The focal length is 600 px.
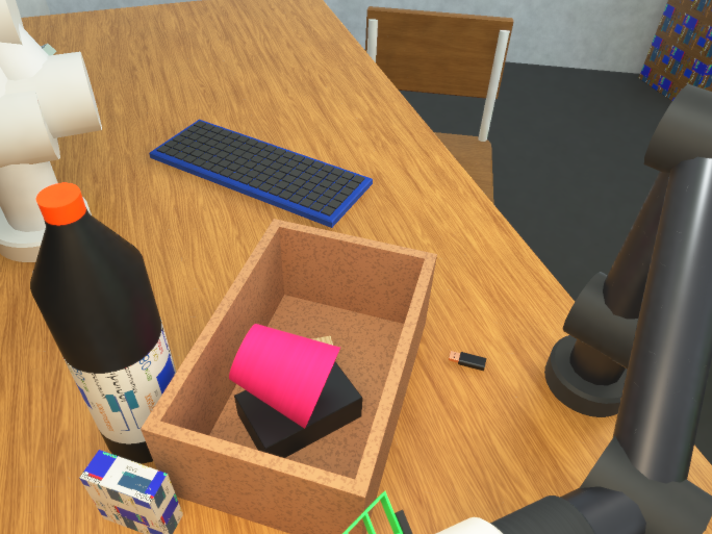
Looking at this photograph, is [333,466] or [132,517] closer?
[132,517]

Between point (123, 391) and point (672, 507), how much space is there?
454 millimetres

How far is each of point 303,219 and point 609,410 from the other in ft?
1.620

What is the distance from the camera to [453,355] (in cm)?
72.1

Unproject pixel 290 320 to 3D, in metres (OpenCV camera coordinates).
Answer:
(-0.083, 0.067, 0.758)

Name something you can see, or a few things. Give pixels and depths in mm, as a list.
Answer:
- cup [283, 370]: 556 mm
- box [132, 494]: 505 mm
- plug [468, 360]: 714 mm
- bottle [101, 319]: 466 mm

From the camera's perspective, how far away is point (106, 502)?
53.6cm

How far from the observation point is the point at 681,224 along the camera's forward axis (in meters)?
0.487

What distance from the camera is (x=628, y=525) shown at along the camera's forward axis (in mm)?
441

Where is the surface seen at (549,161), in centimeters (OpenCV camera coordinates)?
(87.3, -47.6, 271.5)

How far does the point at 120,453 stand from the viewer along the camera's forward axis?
1.982ft

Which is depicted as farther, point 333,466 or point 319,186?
point 319,186

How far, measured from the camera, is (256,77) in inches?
48.77

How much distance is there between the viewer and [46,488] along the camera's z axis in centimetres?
59.2

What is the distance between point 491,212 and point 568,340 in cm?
28.8

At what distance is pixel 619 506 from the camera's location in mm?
447

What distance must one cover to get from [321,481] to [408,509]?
15.0 centimetres

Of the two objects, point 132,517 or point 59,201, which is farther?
point 132,517
